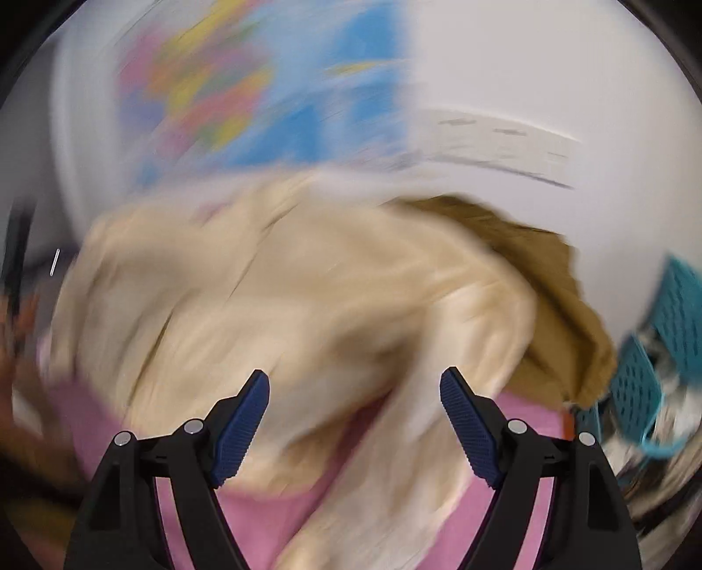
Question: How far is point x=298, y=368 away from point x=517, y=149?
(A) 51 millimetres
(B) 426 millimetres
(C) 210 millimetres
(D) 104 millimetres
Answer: B

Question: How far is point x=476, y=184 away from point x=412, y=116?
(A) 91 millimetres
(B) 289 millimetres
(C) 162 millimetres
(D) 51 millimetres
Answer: C

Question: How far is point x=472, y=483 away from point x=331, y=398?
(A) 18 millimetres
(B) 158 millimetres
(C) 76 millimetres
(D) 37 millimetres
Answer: B

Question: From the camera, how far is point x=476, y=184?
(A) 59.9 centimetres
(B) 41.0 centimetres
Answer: B

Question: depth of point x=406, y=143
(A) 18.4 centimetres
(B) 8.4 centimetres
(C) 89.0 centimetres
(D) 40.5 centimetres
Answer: D

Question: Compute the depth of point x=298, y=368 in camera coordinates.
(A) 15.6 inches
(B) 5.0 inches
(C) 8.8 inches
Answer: C

